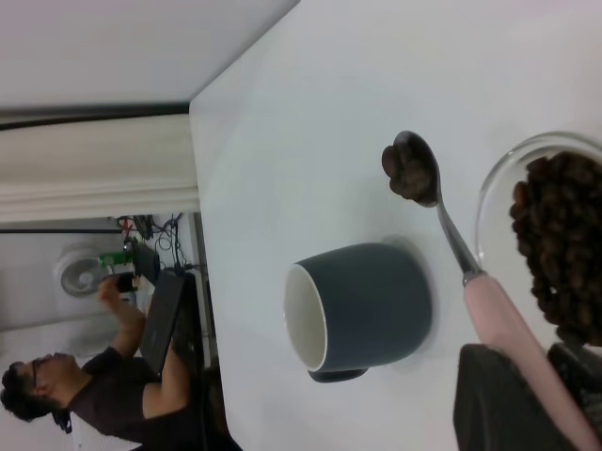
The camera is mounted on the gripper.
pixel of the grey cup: 357,306
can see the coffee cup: yes
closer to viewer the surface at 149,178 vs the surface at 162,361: the surface at 149,178
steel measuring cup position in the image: no steel measuring cup in view
